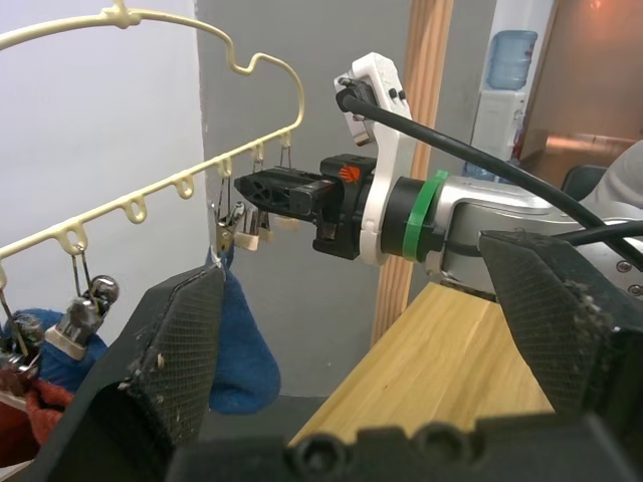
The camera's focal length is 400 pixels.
- the point at (390, 405) farther than the point at (475, 268) by (cm): 21
- metal clip pixel: (233, 229)
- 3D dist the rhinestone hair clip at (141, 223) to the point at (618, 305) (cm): Rhinestone hair clip not visible
- the point at (131, 328) camera range (cm): 7
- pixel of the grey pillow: Grey pillow not visible
